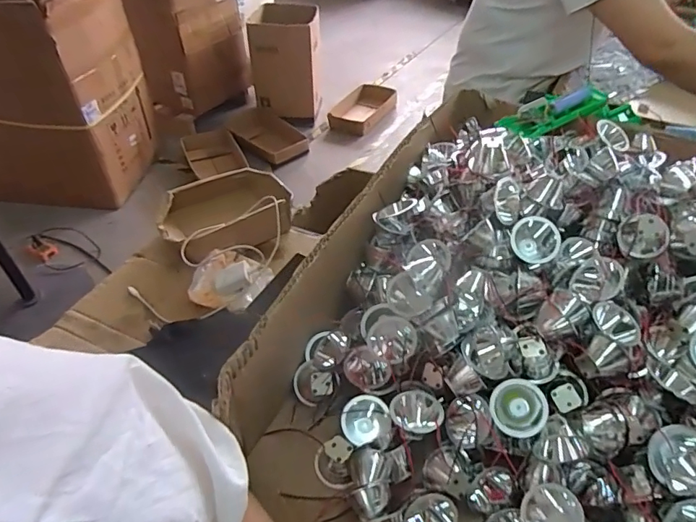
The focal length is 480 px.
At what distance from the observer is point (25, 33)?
1.153 meters

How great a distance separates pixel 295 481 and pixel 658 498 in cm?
27.5

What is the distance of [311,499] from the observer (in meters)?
0.397

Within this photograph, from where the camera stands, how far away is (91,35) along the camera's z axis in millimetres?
1331

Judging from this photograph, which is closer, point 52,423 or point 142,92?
point 52,423

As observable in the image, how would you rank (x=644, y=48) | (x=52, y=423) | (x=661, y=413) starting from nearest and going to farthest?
(x=52, y=423) → (x=661, y=413) → (x=644, y=48)

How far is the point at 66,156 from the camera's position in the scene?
1.455 metres

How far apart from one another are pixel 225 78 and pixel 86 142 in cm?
68.4

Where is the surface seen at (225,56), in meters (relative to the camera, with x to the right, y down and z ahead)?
(-0.478, -0.805, 1.907)

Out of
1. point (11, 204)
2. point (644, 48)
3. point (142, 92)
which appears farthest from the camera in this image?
point (142, 92)

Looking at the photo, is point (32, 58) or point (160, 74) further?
point (160, 74)

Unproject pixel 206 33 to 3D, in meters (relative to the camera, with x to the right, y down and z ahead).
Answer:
(-0.525, -0.844, 1.804)

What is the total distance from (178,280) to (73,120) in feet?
2.784

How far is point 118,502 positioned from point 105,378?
0.060 m

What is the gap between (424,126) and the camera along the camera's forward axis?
0.566 metres

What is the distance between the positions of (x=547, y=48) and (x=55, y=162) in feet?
4.504

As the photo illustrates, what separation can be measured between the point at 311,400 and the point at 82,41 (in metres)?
1.302

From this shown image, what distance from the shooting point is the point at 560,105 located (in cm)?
59.0

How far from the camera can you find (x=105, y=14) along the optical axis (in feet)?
4.568

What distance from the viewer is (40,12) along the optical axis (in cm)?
113.7

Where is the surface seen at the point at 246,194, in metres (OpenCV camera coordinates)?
(-0.212, -0.140, 1.019)

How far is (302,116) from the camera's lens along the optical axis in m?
2.105

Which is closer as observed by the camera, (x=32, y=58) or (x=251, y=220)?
(x=251, y=220)
